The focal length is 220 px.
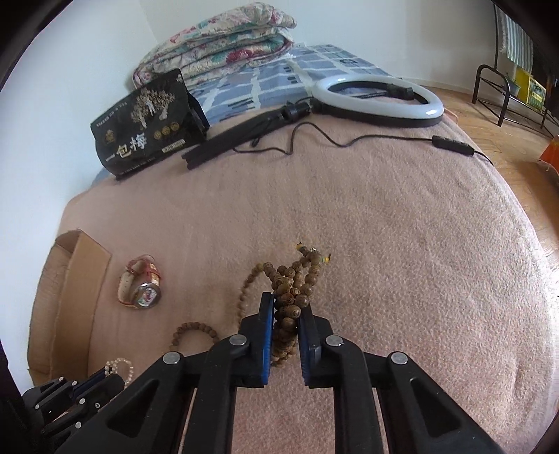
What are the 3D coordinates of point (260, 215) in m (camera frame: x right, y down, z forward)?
(-0.021, -0.027, 0.215)

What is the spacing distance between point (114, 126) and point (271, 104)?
1.084 feet

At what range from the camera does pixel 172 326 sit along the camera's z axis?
171 mm

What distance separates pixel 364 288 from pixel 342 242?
45 millimetres

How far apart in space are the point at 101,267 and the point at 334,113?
0.419m

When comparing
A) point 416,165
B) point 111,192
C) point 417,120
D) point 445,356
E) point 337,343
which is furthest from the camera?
point 111,192

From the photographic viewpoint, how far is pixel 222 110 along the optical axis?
0.446 meters

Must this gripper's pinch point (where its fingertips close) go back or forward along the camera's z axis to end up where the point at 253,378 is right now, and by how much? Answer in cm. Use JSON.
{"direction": "back", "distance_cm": 6.7}

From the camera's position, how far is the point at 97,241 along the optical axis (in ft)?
0.905

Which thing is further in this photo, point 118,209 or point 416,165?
point 118,209

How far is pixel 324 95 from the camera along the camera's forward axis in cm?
28.7

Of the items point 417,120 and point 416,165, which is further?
point 417,120

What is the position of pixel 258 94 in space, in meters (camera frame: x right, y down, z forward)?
(-0.058, -0.382, 0.458)

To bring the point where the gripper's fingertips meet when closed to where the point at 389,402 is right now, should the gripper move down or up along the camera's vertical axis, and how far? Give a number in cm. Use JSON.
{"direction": "down", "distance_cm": 1.7}

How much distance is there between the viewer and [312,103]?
0.300 metres

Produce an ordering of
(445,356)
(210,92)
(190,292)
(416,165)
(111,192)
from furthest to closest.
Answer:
(210,92) → (111,192) → (416,165) → (190,292) → (445,356)

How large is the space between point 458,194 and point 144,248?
0.380 m

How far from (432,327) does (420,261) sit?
5.6cm

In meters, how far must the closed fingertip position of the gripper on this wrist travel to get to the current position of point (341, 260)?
0.067

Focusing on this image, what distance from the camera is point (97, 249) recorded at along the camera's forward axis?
21.9 cm

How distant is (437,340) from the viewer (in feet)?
0.381

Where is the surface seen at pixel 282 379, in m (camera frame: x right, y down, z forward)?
(0.001, 0.098, 0.132)

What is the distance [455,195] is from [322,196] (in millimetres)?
155

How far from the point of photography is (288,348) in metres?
0.108

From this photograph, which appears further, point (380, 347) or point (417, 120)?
point (417, 120)

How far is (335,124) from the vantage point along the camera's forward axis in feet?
0.910

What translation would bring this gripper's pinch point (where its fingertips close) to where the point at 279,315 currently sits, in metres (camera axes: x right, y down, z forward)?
(-0.002, 0.000, -0.027)
